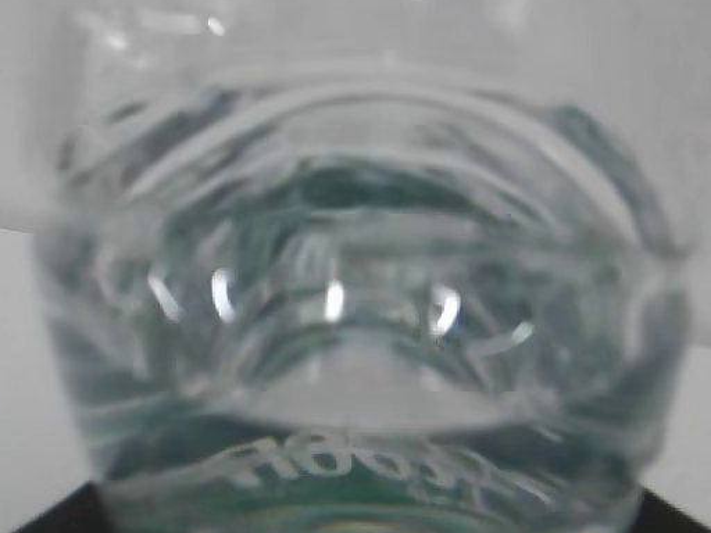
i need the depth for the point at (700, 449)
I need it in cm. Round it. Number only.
33
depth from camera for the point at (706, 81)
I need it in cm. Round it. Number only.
32
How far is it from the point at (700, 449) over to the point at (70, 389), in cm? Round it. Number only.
31
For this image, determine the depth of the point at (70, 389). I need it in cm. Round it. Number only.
35
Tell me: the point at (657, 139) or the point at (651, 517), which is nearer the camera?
point at (651, 517)
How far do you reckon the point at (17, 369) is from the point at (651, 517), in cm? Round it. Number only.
34
